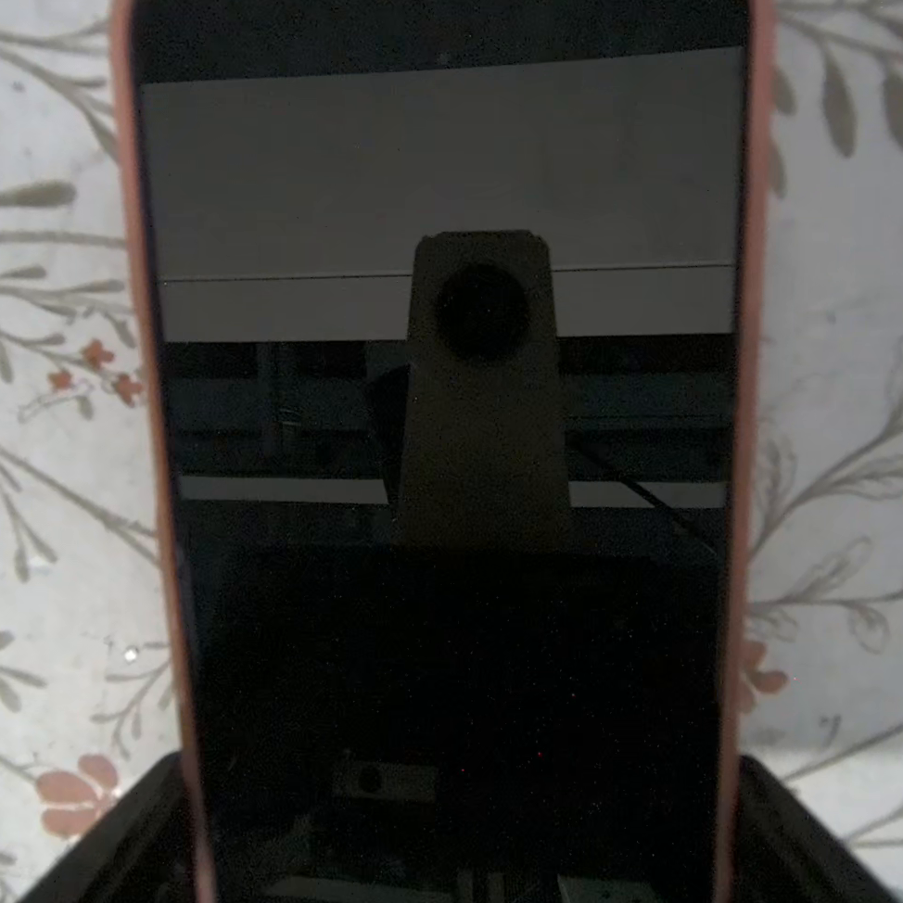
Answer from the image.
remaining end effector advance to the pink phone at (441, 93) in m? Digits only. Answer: 0.023
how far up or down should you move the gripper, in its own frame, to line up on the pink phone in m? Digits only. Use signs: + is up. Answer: 0.088
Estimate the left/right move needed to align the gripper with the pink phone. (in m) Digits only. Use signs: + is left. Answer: 0.004
